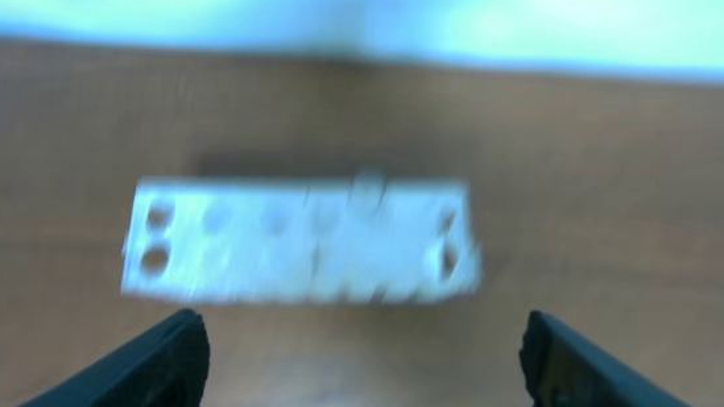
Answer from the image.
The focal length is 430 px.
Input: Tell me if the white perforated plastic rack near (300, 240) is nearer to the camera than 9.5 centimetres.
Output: No.
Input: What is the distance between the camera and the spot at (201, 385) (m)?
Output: Looks like 0.075 metres.
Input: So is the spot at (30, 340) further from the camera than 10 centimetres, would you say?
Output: Yes.
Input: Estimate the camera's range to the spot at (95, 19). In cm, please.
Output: It's roughly 35.5 centimetres from the lens.
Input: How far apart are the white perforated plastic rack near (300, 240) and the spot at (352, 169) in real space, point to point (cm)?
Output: I'd say 11.4 centimetres.
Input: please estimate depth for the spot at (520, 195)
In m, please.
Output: Depth: 0.328 metres.
